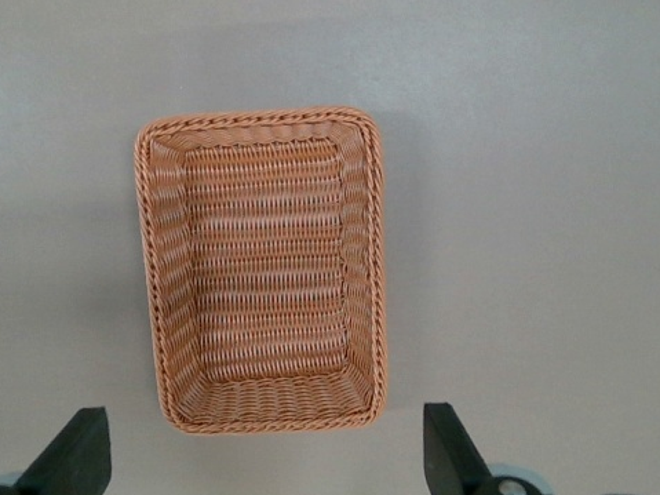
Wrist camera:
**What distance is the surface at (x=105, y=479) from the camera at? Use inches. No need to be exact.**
Approximately 6 inches

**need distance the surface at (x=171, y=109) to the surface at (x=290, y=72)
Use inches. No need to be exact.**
Approximately 5 inches

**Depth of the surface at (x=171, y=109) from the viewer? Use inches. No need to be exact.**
Approximately 22 inches

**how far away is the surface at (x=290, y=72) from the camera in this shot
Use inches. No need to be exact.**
Approximately 22 inches

